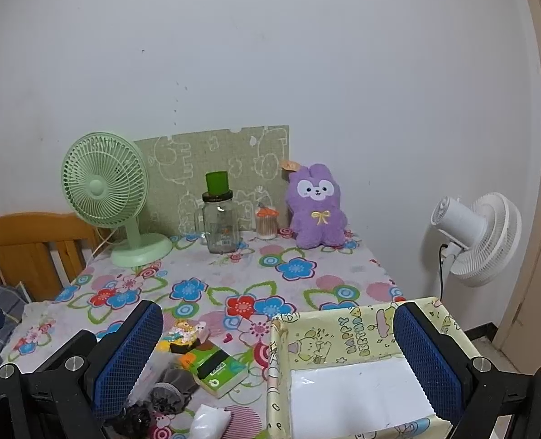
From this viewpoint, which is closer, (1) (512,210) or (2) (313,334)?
(2) (313,334)

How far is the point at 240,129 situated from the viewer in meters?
0.702

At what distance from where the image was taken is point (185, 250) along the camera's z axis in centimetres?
68.0

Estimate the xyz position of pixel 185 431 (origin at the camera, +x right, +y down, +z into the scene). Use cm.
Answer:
(-9.5, 23.1, 22.9)

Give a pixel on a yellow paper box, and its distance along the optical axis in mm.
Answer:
[351,380], 280 mm

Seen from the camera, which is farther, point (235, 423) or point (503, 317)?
point (503, 317)

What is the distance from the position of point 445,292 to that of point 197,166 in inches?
39.25

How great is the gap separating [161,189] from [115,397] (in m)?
0.738

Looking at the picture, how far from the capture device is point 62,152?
67.1 cm

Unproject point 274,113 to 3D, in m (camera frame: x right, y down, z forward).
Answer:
(0.010, -0.276, 0.690)

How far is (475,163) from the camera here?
74.8cm

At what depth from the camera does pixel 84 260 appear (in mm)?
786

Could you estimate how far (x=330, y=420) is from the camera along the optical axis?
23.3cm

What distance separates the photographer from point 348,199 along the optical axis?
77.3 centimetres

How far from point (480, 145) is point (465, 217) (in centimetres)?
32.9

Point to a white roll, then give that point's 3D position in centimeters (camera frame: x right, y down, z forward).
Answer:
(202, 431), at (-7.1, 21.4, 21.7)

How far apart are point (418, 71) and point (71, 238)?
1.177m

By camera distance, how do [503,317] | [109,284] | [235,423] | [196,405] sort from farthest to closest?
[503,317], [109,284], [196,405], [235,423]

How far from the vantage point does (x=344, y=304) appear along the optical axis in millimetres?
438
